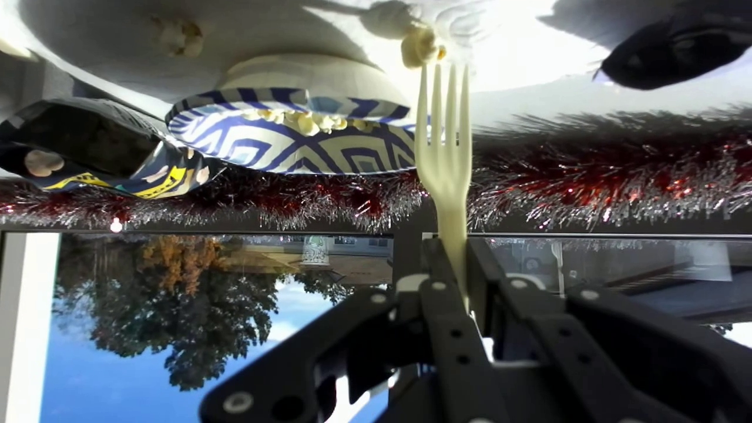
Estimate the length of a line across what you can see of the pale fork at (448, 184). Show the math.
True span ≈ 1.8 cm
Edges: (422, 184), (469, 184)
Span in the image = 469 - 422 = 47 px
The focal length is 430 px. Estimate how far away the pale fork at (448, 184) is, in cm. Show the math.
Distance from the camera = focal length · true span / span in the image = 430 · 1.8 / 47 = 16.5 cm
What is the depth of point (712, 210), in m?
0.34
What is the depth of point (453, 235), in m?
0.16
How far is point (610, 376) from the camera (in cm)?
8.1
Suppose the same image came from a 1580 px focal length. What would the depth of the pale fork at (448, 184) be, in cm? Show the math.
Distance from the camera = focal length · true span / span in the image = 1580 · 1.8 / 47 = 60.5 cm
